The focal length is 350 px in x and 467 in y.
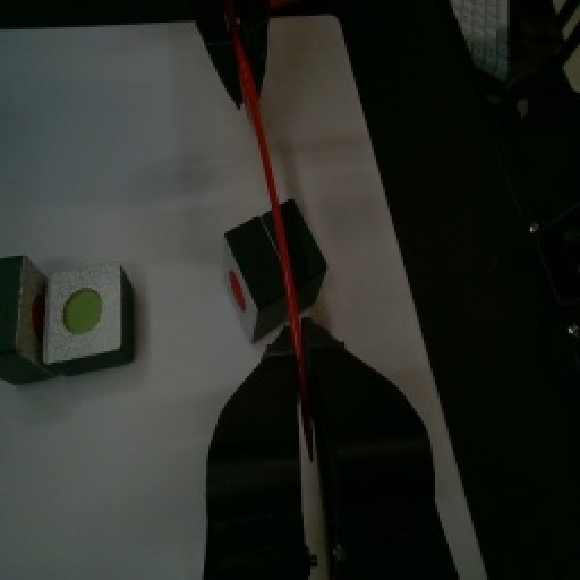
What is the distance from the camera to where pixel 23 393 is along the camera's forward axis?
0.172 meters

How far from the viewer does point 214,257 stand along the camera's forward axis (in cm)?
20.2

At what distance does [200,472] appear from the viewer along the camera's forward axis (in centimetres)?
17.1

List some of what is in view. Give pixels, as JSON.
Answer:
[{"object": "knife", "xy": [277, 216]}, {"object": "white board", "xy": [137, 137]}]

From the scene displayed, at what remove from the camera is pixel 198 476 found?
0.170 meters
